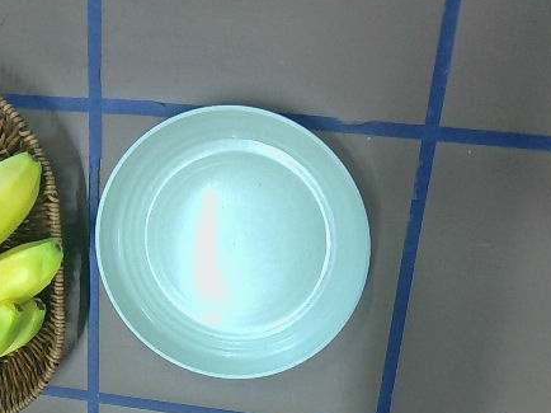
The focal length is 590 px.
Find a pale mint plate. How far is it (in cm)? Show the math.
Pixel: (232, 229)
Opposite edges: (135, 144), (330, 340)
Span in the image = sqrt((330 - 135)^2 + (340 - 144)^2) = 276 px
Real span ≈ 19.5 cm
Distance from the camera = focal length * real span / span in the image = 590 * 19.5 / 276 = 41.7 cm
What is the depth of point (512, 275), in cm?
42.6
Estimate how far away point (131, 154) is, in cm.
40.9
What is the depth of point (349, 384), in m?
0.465
